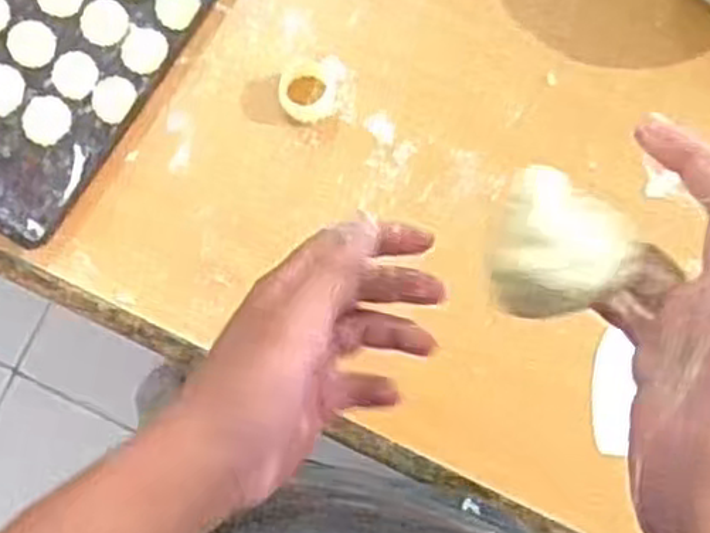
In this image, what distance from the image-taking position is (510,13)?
0.73 metres

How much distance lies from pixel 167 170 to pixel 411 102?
18.8 cm

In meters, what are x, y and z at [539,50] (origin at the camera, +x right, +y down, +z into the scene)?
(0.140, -0.160, 0.729)

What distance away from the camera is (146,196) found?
716 millimetres

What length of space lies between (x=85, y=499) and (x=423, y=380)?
1.335ft

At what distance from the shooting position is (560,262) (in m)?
0.35

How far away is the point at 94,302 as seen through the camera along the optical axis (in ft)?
2.31

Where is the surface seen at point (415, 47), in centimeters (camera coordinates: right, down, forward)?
(4.7, -16.2, 73.2)

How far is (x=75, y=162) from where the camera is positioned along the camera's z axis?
28.11 inches

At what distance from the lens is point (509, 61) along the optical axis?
0.73 m

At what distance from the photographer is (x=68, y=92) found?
72.2 cm

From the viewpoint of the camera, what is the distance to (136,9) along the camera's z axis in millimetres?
733

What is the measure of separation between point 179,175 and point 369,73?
0.527 feet

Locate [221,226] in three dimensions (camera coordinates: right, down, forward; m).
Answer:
(-0.098, -0.028, 0.716)

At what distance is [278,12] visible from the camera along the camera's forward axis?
73.4 centimetres
